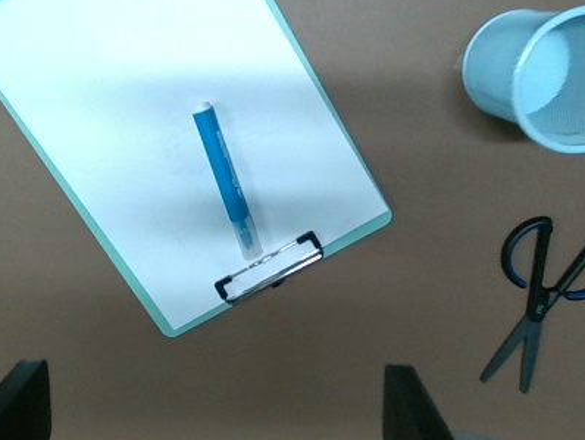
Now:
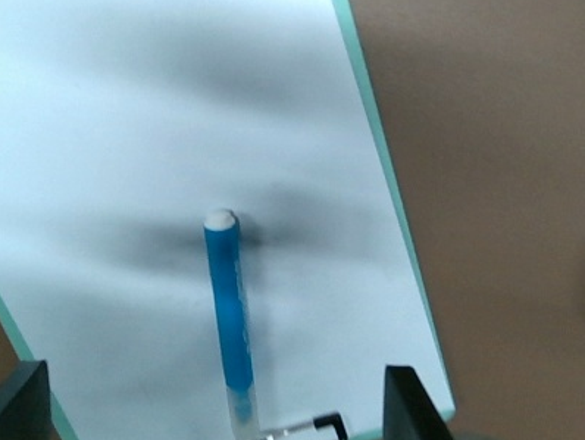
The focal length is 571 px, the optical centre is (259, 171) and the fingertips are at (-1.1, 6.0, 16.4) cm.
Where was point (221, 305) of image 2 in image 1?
[214, 164]
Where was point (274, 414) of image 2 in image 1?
[270, 240]
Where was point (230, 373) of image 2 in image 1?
[230, 211]
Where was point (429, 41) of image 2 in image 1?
out of view
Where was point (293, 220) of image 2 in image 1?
[249, 99]
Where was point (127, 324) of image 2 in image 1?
[159, 194]
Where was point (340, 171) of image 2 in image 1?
[269, 61]
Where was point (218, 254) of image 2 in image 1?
[205, 130]
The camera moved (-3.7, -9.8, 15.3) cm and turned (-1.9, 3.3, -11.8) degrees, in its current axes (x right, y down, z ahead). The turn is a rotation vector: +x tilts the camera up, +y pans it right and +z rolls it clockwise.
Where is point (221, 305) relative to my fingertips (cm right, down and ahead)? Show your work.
Match in image 1: (214, 164)
Lens distortion: small
Without the rotation = (214, 164) rotated by (1.9, -3.3, 11.8) degrees = (185, 133)
Shift in y = 133 - 305 = -172 px
Pixels from centre = 133 - 171 = -38 px
Depth = (focal length * move down - pixels from centre * move ahead) / shift = (571 * (-9.8) - (-38) * 15.3) / (-172) = (-5595.8 - (-581.4)) / (-172) = -5014.4 / (-172) = 29.2 cm
Right of the camera = (x - centre x) * depth / focal length = (221 - 259) * 29.2 / 571 = -1.9 cm
Down from the camera = (y - centre y) * depth / focal length = (305 - 171) * 29.2 / 571 = 6.9 cm
Offset = (right, down, depth) - fingertips = (-1.9, 6.9, 29.2) - (-1.1, 6.0, 16.4) = (-0.8, 0.9, 12.8) cm
Is that point where the fingertips would close? no
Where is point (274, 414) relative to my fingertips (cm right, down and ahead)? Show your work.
Match in image 1: (270, 240)
Lens distortion: small
Without the rotation = (270, 240) rotated by (1.9, -3.3, 11.8) degrees = (225, 218)
Shift in y = 218 - 414 = -196 px
Pixels from centre = 218 - 171 = 47 px
Depth = (focal length * move down - pixels from centre * move ahead) / shift = (571 * (-9.8) - 47 * 15.3) / (-196) = (-5595.8 - 719.1) / (-196) = -6314.9 / (-196) = 32.2 cm
Right of the camera = (x - centre x) * depth / focal length = (274 - 259) * 32.2 / 571 = 0.8 cm
Down from the camera = (y - centre y) * depth / focal length = (414 - 171) * 32.2 / 571 = 13.7 cm
Offset = (right, down, depth) - fingertips = (0.8, 13.7, 32.2) - (-1.1, 6.0, 16.4) = (1.9, 7.7, 15.8) cm
Is that point where the fingertips would close? no
